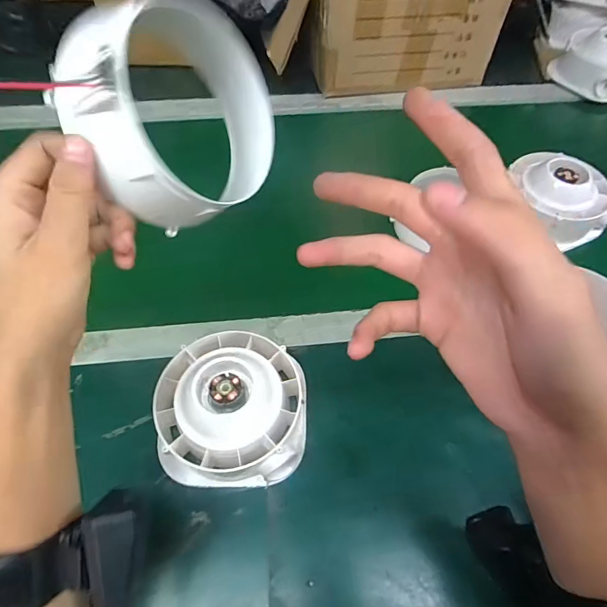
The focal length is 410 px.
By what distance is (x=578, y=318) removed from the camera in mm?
128

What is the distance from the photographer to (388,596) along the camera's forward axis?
326mm

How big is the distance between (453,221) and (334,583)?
12.71 inches

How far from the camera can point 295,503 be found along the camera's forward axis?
1.177ft

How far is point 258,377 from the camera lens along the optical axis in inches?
14.20

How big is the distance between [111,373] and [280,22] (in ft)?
1.869

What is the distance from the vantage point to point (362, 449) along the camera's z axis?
0.390 metres

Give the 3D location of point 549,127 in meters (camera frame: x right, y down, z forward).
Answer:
(0.458, -0.326, 0.762)

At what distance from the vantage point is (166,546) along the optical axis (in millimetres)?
332

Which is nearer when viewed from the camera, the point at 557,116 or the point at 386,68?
the point at 386,68

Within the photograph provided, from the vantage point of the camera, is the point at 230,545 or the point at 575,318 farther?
the point at 230,545

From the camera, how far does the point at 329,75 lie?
0.665 m

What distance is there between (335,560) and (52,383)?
0.265m

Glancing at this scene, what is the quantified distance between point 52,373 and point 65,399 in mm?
22

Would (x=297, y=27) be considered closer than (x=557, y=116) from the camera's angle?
Yes

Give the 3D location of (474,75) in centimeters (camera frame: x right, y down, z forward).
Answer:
(29.2, -39.0, 70.3)

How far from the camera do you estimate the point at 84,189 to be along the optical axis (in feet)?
0.718

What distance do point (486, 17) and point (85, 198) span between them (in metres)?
0.684

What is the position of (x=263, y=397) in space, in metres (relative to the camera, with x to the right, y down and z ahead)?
(-0.035, 0.083, 0.352)

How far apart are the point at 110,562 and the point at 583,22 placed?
42.69 inches

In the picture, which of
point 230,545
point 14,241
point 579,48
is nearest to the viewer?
point 14,241

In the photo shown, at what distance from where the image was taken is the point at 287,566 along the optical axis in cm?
33.1

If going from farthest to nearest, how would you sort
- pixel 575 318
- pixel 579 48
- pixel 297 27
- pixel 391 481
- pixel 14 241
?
pixel 579 48 > pixel 297 27 > pixel 391 481 > pixel 14 241 > pixel 575 318
